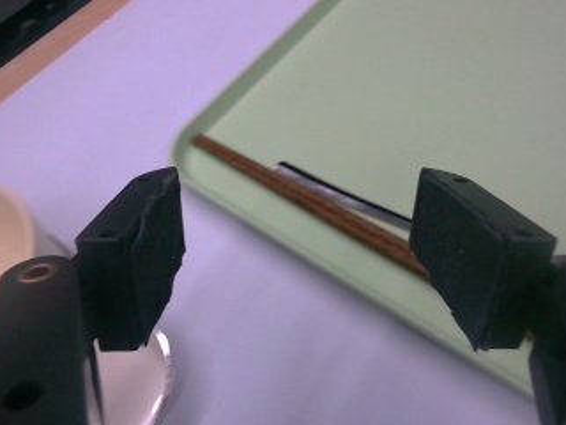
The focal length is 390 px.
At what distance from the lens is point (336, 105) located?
26.2cm

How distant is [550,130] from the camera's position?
221mm

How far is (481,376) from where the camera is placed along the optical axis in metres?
0.160

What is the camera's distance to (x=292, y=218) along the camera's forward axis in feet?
0.710

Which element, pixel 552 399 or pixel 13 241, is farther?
pixel 13 241

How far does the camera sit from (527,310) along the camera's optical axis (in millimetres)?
77

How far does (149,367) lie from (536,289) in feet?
0.550

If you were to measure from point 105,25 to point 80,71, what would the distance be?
0.078 meters

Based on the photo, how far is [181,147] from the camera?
251 mm

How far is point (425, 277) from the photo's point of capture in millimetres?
184

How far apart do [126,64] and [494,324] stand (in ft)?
1.159

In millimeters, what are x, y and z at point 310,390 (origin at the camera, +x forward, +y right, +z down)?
(168, 12, 78)

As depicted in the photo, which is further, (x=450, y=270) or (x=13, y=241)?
(x=13, y=241)

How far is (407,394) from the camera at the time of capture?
161 mm

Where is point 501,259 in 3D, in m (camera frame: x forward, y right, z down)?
(0.075, 0.042, 0.009)

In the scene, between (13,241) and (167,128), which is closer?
(13,241)

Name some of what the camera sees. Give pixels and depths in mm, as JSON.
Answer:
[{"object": "dark spoon handle", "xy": [342, 193], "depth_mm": 220}, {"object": "chopsticks", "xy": [315, 204], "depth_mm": 215}, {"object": "tray", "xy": [473, 107], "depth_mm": 241}]

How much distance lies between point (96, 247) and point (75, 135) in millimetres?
265
